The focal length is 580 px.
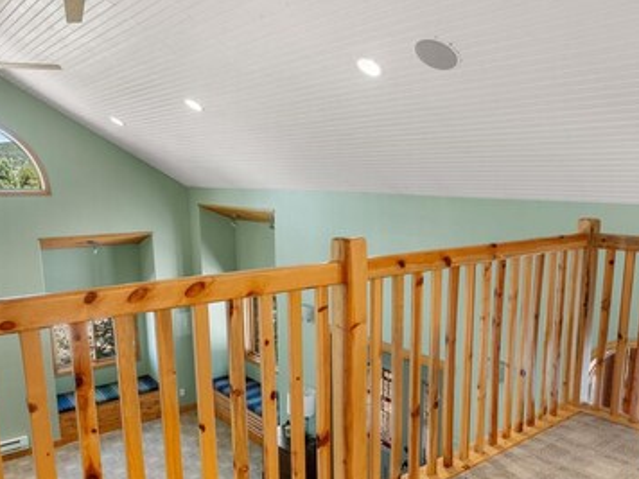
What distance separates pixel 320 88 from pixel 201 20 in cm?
91

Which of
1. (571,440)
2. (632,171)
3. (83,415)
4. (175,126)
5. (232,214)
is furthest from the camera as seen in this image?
(232,214)

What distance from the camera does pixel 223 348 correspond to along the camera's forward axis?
9.52m

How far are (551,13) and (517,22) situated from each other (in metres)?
0.18

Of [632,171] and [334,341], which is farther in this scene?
[632,171]

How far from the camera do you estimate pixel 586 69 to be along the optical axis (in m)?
2.96

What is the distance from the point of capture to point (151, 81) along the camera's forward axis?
5.49 meters

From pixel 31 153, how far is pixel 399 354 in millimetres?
7060

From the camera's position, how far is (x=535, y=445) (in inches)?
107

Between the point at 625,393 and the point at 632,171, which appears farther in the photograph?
the point at 625,393

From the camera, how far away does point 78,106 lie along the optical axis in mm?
7416

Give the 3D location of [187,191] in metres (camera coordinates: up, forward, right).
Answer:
(0.72, 9.33, -2.02)

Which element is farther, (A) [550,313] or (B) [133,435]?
(A) [550,313]

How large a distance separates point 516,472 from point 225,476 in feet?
16.5

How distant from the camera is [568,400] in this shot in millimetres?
3159

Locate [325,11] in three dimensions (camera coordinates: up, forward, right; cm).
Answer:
(125, 336, 5)

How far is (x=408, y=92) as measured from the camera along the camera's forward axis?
3900 mm

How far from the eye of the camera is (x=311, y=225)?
23.4 feet

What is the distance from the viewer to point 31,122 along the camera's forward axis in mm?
7856

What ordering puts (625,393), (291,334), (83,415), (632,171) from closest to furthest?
(83,415) → (291,334) → (632,171) → (625,393)

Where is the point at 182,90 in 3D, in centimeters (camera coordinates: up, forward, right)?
(131, 544, -120)

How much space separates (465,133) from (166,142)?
14.4 feet

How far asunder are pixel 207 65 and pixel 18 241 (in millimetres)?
4452
